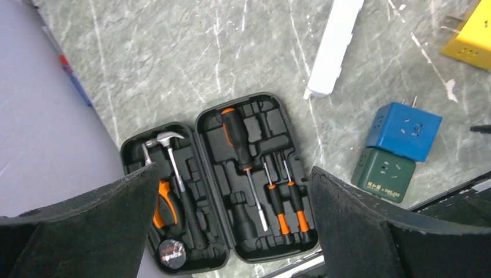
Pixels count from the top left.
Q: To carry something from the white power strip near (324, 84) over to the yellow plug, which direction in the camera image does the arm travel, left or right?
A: right
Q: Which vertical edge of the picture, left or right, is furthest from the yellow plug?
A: left
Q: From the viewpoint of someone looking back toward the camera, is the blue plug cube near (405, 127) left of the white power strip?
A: yes
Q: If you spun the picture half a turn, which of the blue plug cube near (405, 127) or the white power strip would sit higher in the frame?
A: the blue plug cube
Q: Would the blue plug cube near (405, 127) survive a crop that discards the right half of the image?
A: no
